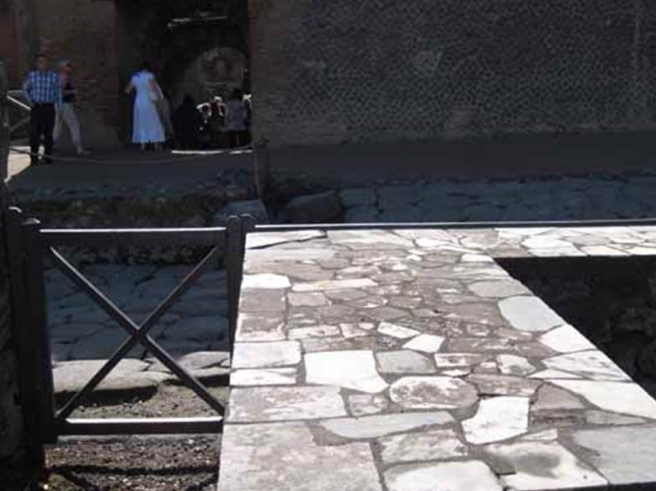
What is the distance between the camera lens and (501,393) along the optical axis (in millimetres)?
2268

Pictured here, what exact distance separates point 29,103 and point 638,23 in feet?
26.7

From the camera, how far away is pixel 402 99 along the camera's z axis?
12357mm

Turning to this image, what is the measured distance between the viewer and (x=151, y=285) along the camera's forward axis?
7.93 m

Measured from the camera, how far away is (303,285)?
3480 mm

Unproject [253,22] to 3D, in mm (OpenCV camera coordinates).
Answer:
(-998, -2982, 12230)

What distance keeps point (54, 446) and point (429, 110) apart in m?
8.89

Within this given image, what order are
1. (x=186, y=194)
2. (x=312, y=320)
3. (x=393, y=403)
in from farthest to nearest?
(x=186, y=194), (x=312, y=320), (x=393, y=403)

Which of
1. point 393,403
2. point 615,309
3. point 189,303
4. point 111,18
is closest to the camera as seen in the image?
point 393,403

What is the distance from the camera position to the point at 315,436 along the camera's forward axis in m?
2.02

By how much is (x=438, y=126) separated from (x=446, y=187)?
3.15 metres

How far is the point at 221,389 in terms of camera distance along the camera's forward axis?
4.95 meters

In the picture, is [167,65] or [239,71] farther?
[239,71]

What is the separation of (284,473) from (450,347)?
0.97 metres

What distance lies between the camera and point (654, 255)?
402cm

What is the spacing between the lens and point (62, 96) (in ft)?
38.0

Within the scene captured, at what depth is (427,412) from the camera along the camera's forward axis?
7.12 feet

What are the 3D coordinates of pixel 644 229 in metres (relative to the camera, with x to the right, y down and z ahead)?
(1.67, -0.08, 4.75)

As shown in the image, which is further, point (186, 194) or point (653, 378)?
point (186, 194)

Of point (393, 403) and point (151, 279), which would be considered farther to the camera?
point (151, 279)

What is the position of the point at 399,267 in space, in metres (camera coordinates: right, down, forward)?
(0.30, 0.09, 3.79)

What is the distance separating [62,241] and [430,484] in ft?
8.93

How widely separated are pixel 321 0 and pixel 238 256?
340 inches
